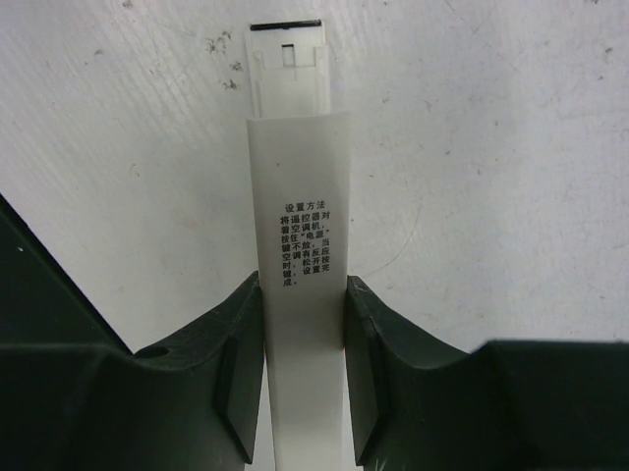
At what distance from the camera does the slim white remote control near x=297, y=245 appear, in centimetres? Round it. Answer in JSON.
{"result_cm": 12}
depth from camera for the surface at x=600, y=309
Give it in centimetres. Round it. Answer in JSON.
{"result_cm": 24}
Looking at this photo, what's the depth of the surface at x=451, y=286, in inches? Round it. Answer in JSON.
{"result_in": 9}
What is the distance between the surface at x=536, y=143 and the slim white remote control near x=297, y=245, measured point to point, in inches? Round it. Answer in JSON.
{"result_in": 5}
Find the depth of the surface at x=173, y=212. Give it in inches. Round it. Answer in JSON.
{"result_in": 7}
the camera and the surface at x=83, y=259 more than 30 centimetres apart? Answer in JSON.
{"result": false}
